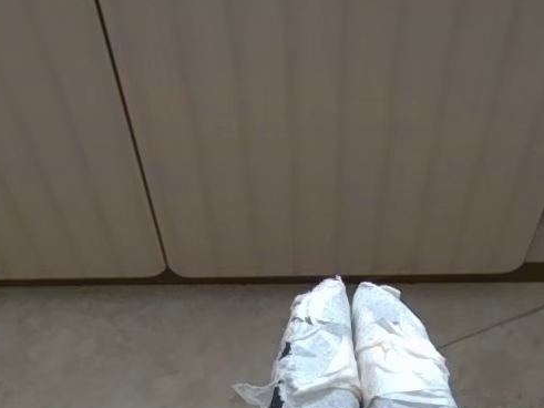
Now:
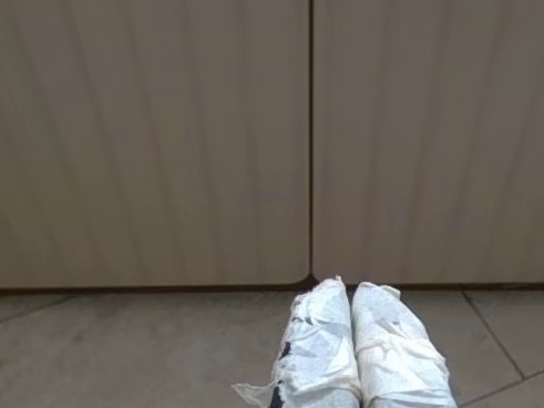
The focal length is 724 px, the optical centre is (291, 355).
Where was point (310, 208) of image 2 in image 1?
[149, 202]
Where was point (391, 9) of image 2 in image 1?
[174, 3]
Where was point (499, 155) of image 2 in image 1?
[321, 148]
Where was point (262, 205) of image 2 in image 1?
[100, 199]
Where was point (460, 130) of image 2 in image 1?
[276, 123]
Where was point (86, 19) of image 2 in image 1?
out of view
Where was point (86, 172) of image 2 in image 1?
out of view
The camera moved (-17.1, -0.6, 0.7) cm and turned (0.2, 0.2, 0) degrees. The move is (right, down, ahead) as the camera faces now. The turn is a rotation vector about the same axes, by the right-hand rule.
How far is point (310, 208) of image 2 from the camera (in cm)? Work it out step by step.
In image 1: (149, 202)
Lens distortion: small
With the camera's turn undone = (149, 202) rotated by (-0.2, -0.2, 0) degrees = (146, 205)
Disparity in x = 146 − 310 = -164 px
Pixels from centre = 146 − 291 = -145 px
Depth = (focal length × move right − pixels from centre × move ahead) / disparity = (724 × (-17.1) − (-145) × 0.7) / (-164) = (-12380.4 − (-101.5)) / (-164) = -12278.9 / (-164) = 74.9 cm
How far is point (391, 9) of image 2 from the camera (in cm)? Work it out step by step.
In image 1: (174, 3)
Lens distortion: small
With the camera's turn undone = (174, 3) rotated by (-0.2, -0.2, 0) degrees = (172, 6)
Disparity in x = 172 − 391 = -219 px
Pixels from centre = 172 − 291 = -119 px
Depth = (focal length × move right − pixels from centre × move ahead) / disparity = (724 × (-17.1) − (-119) × 0.7) / (-219) = (-12380.4 − (-83.3)) / (-219) = -12297.1 / (-219) = 56.2 cm
